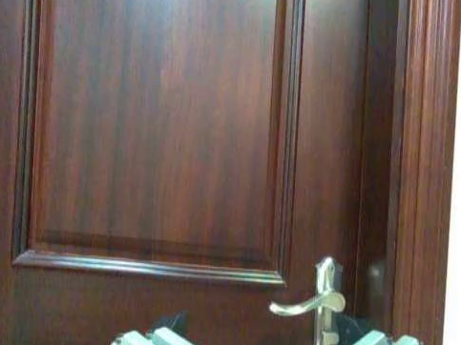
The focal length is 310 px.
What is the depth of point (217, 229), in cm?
51.3
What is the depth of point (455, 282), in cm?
44.9
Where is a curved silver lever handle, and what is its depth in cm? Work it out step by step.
Position in the image: (333, 301)
Opposite edges: (269, 308), (345, 300)
Apparent size = √((345 - 269)² + (308 - 300)²) = 76 px
Actual size ≈ 12.4 cm
Depth = focal length × actual size / apparent size = 310 × 12.4 / 76 = 50.6 cm
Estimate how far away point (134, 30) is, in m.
0.510
